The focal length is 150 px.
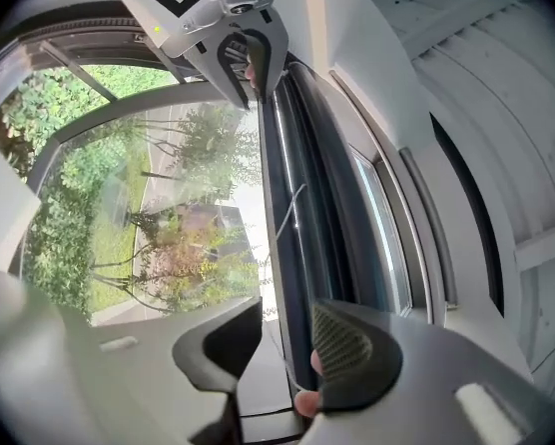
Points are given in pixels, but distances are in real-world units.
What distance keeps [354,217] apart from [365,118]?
0.740 feet

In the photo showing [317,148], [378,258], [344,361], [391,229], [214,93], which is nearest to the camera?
[344,361]

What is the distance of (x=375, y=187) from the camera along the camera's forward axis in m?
0.631

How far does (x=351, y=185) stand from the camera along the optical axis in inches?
5.68

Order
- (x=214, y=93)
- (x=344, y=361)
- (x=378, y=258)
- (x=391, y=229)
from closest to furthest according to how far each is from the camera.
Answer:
(x=344, y=361) < (x=378, y=258) < (x=214, y=93) < (x=391, y=229)

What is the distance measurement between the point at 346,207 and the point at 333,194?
0.020 metres

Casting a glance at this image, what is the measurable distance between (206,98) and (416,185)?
81.7 centimetres

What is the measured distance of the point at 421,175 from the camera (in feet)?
1.640

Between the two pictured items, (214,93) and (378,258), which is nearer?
(378,258)

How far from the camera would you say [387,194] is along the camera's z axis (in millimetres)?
620

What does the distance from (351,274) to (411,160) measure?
2.489 feet

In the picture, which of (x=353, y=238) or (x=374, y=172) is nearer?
(x=353, y=238)

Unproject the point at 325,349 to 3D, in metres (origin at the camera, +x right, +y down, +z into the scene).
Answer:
(0.029, 0.079, 0.075)

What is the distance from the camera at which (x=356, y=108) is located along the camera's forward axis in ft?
0.767

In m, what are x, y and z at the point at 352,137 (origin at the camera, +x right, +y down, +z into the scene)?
(0.294, -0.338, 0.514)

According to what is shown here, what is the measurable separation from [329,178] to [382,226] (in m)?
0.572

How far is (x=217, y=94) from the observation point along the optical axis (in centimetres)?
29.2

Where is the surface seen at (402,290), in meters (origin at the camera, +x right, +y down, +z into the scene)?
(0.526, 0.288, 0.491)

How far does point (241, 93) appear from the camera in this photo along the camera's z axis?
13.8 centimetres

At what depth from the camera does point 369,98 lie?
0.350m

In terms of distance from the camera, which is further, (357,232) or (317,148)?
(317,148)

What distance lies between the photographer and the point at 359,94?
0.340 meters

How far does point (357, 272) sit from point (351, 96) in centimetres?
35.3
